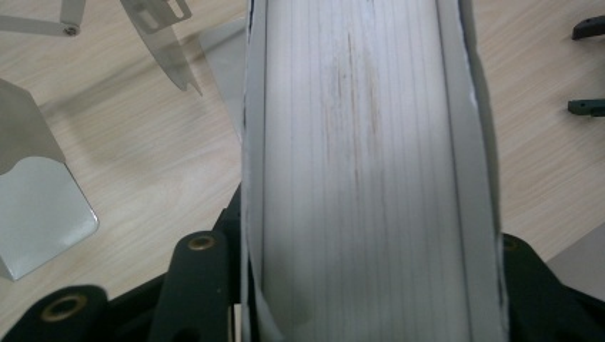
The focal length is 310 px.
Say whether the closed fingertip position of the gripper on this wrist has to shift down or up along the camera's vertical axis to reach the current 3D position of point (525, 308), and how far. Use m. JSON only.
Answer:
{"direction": "down", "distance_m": 0.018}

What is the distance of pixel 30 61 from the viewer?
29.4cm

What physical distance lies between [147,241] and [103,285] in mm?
54

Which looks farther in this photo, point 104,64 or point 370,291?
point 104,64

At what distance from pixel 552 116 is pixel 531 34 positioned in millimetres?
91

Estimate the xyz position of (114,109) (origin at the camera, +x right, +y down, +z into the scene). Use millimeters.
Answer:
(-180, -60, 294)

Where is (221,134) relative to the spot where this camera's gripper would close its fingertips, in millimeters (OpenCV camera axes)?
(-87, -43, 184)

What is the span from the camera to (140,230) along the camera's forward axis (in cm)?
28.3

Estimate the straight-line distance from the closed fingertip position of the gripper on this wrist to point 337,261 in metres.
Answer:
0.05

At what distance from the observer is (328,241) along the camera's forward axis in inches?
2.57

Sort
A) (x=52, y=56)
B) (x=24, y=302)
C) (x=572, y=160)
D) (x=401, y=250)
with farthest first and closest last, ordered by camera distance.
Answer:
1. (x=572, y=160)
2. (x=52, y=56)
3. (x=24, y=302)
4. (x=401, y=250)

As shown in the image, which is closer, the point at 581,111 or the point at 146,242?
the point at 146,242

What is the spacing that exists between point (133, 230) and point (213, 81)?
15.8 cm

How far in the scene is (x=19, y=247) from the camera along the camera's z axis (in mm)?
273

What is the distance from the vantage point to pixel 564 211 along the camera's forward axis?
0.31 m

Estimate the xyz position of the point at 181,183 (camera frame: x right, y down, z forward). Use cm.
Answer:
(-11.3, 1.1, 29.0)

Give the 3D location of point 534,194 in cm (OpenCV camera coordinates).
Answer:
(23.4, 2.3, 31.0)

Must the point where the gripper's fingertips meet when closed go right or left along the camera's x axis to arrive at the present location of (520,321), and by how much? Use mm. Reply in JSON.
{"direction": "right", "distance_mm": 29}

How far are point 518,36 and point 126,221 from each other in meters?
0.44

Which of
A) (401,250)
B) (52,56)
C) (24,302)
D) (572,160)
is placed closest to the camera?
(401,250)

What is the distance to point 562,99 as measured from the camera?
0.32 metres

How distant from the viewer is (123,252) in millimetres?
280

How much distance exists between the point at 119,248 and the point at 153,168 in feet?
0.26

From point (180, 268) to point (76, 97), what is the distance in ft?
1.01

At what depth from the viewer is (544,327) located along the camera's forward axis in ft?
0.17

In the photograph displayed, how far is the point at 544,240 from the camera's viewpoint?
305 millimetres
